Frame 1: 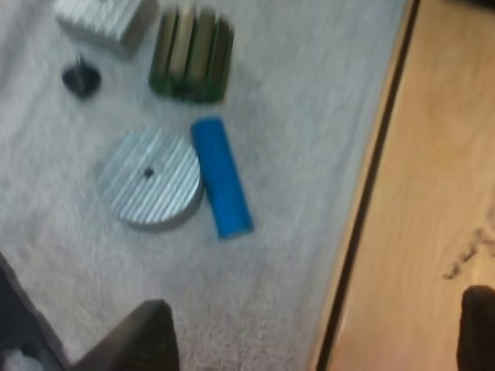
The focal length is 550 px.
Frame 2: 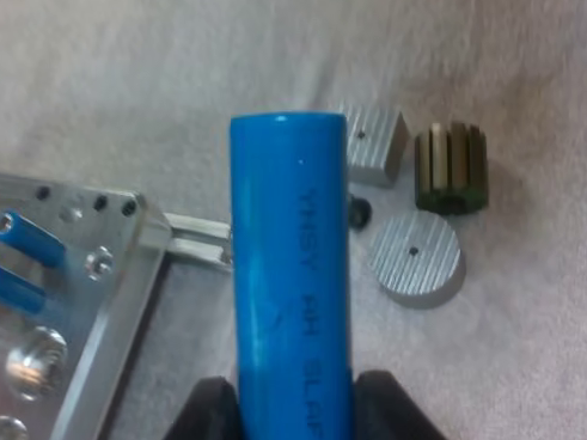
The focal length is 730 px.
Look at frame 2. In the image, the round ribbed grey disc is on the right.
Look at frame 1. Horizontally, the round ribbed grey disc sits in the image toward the left.
